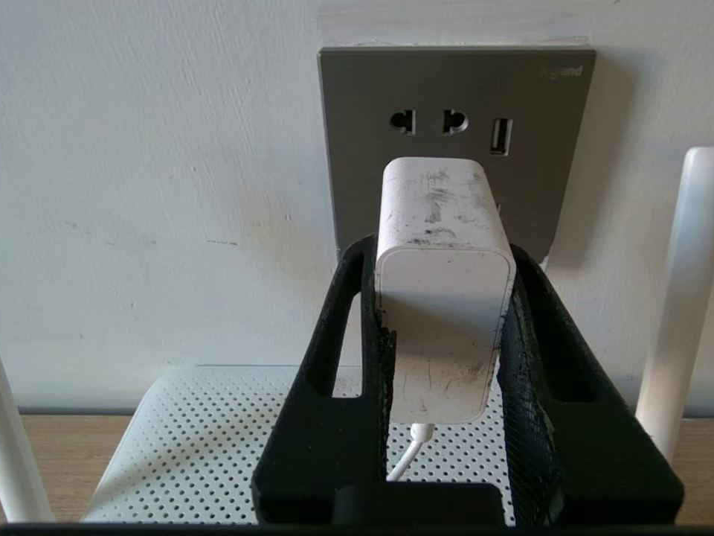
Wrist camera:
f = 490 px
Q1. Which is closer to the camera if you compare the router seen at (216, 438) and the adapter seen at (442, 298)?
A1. the adapter

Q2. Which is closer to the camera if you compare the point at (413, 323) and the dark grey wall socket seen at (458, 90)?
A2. the point at (413, 323)

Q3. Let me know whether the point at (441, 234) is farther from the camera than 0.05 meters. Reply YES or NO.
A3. YES

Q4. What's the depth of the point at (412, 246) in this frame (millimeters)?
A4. roughly 96 millimeters

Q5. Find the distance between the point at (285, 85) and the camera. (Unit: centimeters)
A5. roughly 17.9 centimeters

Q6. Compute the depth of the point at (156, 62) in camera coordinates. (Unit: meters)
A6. roughly 0.178 meters

